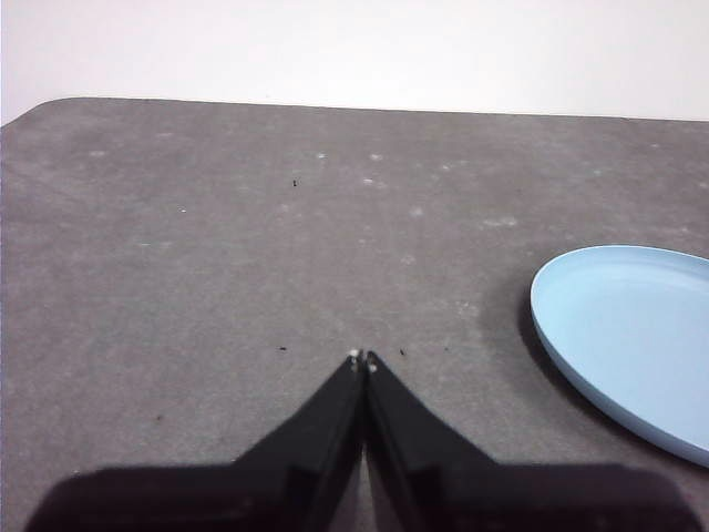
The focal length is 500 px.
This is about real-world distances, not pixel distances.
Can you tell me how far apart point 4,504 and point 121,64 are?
64.7 centimetres

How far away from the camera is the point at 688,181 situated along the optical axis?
0.60 meters

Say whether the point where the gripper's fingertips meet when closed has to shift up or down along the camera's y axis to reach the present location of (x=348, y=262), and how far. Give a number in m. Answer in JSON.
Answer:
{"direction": "up", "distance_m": 0.031}

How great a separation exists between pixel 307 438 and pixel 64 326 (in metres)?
0.28

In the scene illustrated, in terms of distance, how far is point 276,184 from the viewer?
20.07 inches

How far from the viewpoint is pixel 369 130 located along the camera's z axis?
0.68 meters

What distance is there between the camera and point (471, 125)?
2.375 feet

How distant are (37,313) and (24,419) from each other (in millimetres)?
90

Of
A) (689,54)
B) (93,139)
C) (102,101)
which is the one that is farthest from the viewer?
(689,54)

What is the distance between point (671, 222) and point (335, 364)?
1.290ft

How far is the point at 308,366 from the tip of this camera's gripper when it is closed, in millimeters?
168

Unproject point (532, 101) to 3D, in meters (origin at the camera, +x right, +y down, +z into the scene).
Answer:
(0.262, -0.257, 0.784)

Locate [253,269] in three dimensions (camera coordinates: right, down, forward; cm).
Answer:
(-8.2, 0.2, 37.5)

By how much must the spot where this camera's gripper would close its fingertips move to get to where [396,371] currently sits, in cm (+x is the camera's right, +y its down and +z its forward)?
(1.9, 3.5, 16.4)

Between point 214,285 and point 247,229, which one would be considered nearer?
point 214,285

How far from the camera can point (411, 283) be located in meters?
0.38

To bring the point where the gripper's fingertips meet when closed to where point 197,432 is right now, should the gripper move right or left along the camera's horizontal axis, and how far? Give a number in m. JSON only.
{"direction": "left", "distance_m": 0.082}

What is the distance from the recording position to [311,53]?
2.352 feet

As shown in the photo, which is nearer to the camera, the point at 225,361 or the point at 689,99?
the point at 225,361

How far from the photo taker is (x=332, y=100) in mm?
754

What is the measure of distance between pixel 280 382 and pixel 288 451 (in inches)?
8.13

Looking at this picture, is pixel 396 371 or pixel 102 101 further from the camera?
pixel 102 101

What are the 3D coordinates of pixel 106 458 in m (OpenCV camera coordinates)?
(-0.119, 0.089, 0.235)

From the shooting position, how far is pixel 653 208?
0.52 metres

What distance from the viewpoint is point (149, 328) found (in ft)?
1.02

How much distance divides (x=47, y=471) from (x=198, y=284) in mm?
153

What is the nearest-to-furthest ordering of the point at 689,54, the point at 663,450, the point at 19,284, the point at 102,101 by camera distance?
the point at 663,450 → the point at 19,284 → the point at 102,101 → the point at 689,54
